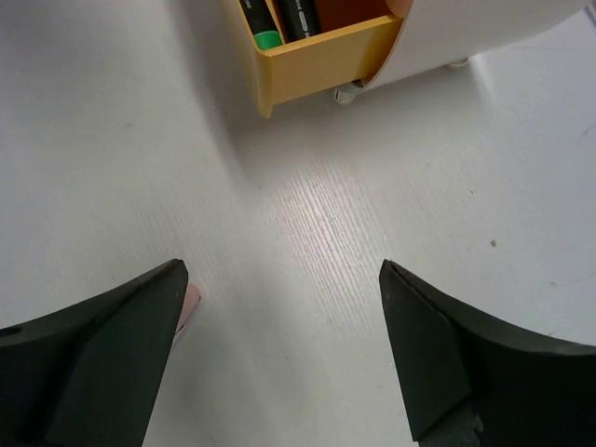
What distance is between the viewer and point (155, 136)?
0.347 meters

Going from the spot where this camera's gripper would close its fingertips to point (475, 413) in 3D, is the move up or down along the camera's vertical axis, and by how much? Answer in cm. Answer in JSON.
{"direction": "down", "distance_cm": 2.1}

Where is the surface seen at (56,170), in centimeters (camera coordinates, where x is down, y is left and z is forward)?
(-5.4, 22.6, 33.7)

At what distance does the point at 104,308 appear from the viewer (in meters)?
0.093

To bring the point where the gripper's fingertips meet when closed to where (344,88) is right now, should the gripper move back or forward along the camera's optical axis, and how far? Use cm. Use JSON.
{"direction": "forward", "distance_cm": 14.0}

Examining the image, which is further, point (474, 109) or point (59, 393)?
point (474, 109)

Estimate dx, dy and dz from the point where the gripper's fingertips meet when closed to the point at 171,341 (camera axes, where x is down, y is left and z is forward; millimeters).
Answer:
(25, 40, -16)

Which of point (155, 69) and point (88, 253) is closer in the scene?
point (88, 253)

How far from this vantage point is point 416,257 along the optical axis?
0.355 meters

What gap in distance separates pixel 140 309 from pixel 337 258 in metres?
0.255

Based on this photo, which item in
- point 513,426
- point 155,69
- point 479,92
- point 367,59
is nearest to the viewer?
point 513,426

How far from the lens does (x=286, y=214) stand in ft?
1.146

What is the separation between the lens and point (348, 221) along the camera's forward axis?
35.3 centimetres

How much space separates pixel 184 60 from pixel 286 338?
11.31 inches

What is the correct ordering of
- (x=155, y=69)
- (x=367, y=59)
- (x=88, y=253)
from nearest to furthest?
1. (x=367, y=59)
2. (x=88, y=253)
3. (x=155, y=69)

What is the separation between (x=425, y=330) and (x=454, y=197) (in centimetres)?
29.6

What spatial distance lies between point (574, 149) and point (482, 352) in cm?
41.5

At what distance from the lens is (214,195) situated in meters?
0.346

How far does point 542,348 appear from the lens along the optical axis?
6.5cm

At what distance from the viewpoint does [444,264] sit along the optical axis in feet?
1.168

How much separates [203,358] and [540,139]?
403 mm

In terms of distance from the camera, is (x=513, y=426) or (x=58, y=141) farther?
(x=58, y=141)

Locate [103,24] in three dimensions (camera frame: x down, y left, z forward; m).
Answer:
(-0.201, 0.192, 0.355)

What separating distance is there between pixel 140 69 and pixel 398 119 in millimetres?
260

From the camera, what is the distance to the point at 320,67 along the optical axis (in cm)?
21.7

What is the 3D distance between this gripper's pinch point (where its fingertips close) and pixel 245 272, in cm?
19.7

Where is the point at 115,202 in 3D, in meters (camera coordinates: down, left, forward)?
(-0.025, 0.170, 0.338)
